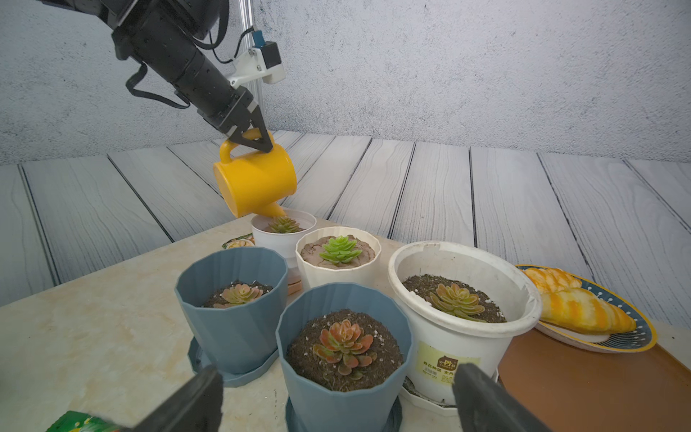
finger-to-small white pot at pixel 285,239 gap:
36.0 centimetres.
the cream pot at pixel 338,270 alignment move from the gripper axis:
Left 0.5 centimetres, down 10.2 centimetres.
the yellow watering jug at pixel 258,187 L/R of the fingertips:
Left.
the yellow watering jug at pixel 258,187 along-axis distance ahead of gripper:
33.1 centimetres.
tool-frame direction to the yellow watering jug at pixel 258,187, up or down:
Down.
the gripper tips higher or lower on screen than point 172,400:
Higher.
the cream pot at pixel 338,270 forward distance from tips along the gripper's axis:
20.6 centimetres.
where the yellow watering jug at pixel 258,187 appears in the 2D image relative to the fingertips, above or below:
Above.
